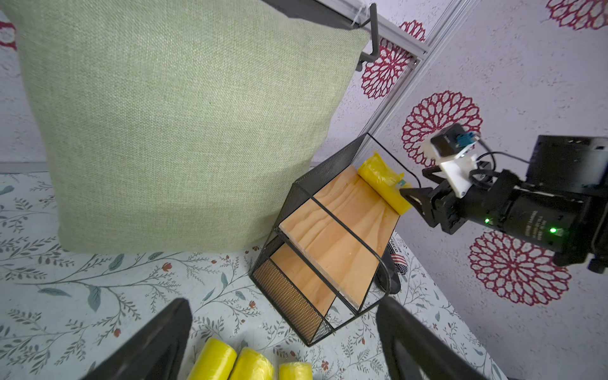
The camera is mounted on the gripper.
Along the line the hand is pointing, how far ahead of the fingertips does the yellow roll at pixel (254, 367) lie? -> 3.9 inches
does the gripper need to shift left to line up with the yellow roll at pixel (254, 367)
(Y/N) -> Y
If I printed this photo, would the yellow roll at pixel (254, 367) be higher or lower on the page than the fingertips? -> lower
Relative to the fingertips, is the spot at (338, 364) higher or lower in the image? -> lower
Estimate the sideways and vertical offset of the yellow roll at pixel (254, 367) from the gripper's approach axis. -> left 1.9 inches and down 10.2 inches
